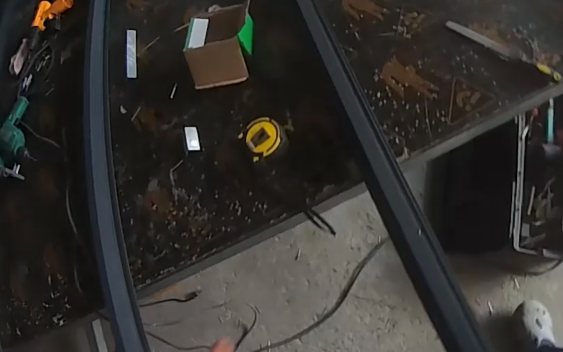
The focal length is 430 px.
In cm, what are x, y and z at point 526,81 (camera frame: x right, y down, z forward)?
(38.9, -15.2, 59.8)

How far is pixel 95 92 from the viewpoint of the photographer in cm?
90.3

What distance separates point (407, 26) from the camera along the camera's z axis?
0.717m

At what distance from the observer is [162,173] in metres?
0.796

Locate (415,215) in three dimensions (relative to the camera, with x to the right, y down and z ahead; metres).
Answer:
(0.184, 0.055, 0.573)

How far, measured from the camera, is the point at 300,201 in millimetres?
674

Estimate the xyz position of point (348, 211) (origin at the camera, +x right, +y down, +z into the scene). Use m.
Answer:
(0.217, 0.116, 1.385)

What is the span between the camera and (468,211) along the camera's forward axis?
120.3cm

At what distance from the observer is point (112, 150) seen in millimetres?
864

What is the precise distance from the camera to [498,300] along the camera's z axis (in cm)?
115.3

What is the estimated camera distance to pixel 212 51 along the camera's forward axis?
77.8 centimetres

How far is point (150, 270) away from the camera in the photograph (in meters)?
0.734
